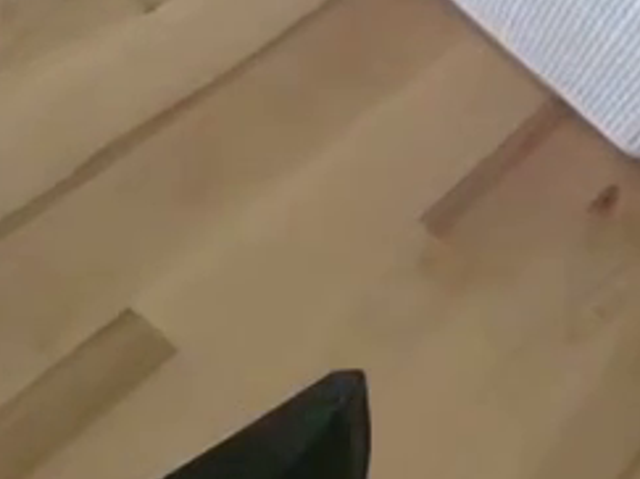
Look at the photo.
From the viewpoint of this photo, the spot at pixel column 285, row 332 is 30.0 centimeters away.
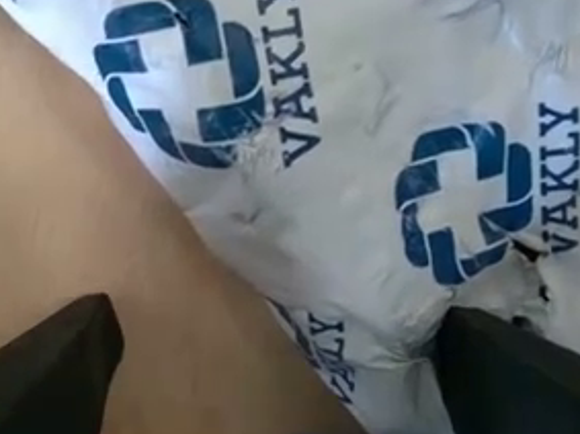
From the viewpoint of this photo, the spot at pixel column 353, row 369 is 9.9 centimeters away.
